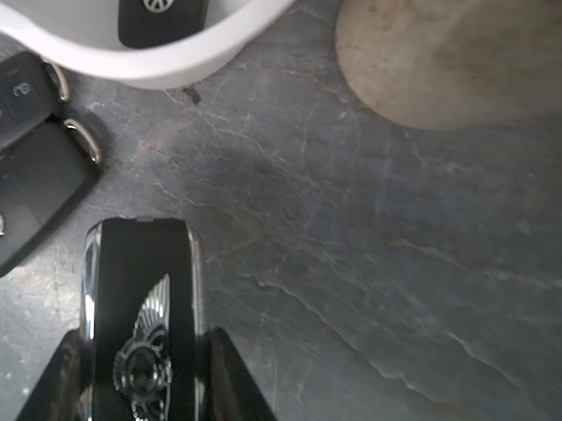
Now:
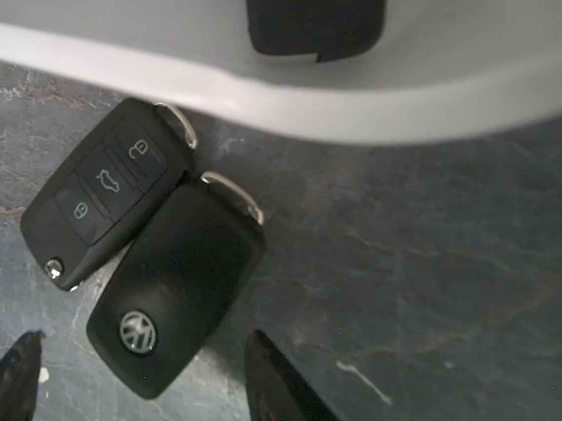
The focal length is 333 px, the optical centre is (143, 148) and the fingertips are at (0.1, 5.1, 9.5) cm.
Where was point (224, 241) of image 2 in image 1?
[67, 168]
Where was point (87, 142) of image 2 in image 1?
out of view
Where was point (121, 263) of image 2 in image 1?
out of view
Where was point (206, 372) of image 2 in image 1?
[39, 271]
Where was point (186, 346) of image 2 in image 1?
[25, 238]
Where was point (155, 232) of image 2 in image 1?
[20, 153]
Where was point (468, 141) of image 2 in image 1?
[234, 135]
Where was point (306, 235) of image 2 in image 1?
[129, 180]
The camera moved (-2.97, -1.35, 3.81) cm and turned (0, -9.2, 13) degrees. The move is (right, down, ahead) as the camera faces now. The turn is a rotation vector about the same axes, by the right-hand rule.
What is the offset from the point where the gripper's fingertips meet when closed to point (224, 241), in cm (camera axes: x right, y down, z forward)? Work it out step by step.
Match in image 1: (67, 168)
Lens distortion: small
Without the rotation = (67, 168) rotated by (0, 9.2, -13) degrees = (128, 178)
Parallax in x = 128 − 224 = -96 px
Pixels from centre = 128 − 143 = -15 px
Depth = (focal length × move right − pixels from centre × move ahead) ÷ parallax = (333 × (-2.97) − (-15) × 3.81) ÷ (-96) = (-989.01 − (-57.15)) ÷ (-96) = -931.86 ÷ (-96) = 9.7 cm
Right of the camera ≈ 2.4 cm
Down from the camera ≈ 2.5 cm
Offset = (right, down, depth) − fingertips = (2.4, 2.5, 9.7) − (0.1, 5.1, 9.5) = (2.3, -2.6, 0.2) cm
Would closing now pinch that exact spot? no
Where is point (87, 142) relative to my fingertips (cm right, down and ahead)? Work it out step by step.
Match in image 1: out of view, so can't triangulate
Estimated depth ≈ 10.9 cm
Right of the camera = (x − centre x) × depth ÷ focal length = (87 − 143) × 10.9 ÷ 333 = -1.8 cm
Down from the camera = (y − centre y) × depth ÷ focal length = (142 − 148) × 10.9 ÷ 333 = -0.2 cm
Offset = (right, down, depth) − fingertips = (-1.8, -0.2, 10.9) − (0.1, 5.1, 9.5) = (-1.9, -5.3, 1.4) cm
Would closing now pinch that exact spot? no
